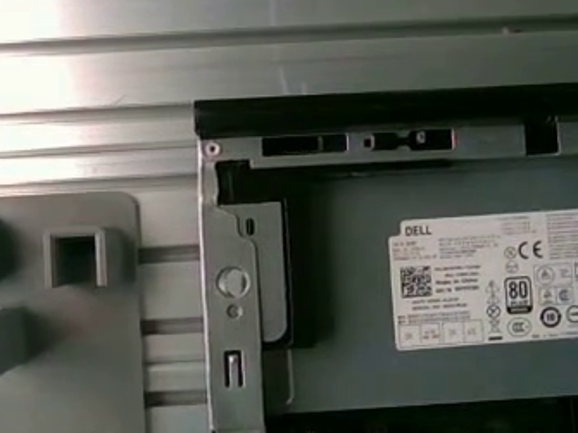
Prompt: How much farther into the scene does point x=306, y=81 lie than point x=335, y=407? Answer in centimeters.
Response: 16.1

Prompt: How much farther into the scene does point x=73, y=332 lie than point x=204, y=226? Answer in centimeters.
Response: 15.8

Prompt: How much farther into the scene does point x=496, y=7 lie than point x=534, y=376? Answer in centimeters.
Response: 16.5

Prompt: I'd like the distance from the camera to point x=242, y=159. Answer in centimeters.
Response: 21.4

